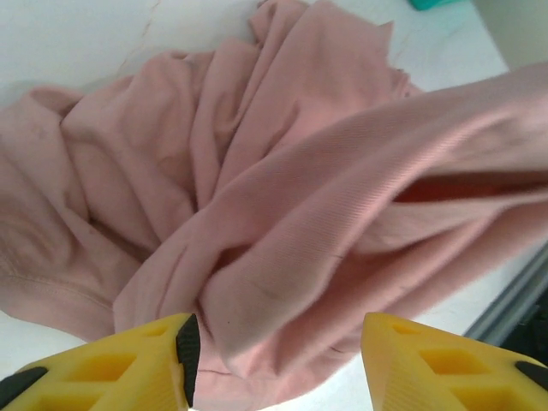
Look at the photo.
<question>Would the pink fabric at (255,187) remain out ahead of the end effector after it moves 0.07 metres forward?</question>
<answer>No</answer>
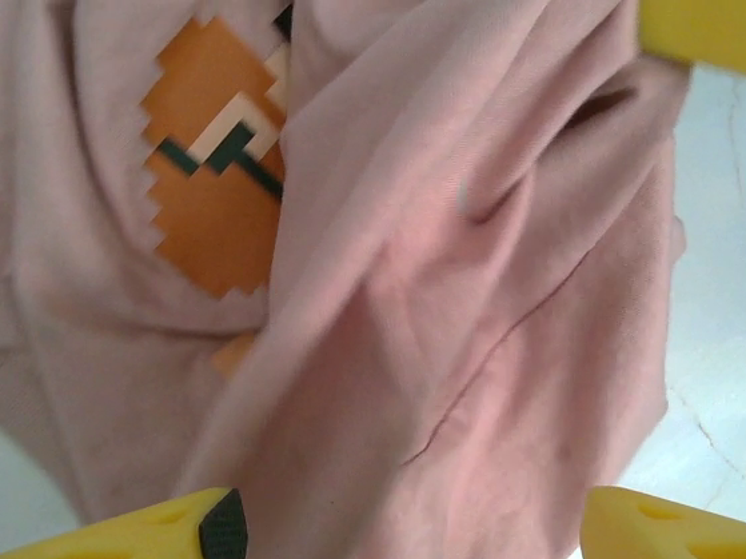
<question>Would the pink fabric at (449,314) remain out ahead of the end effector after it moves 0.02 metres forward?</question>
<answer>Yes</answer>
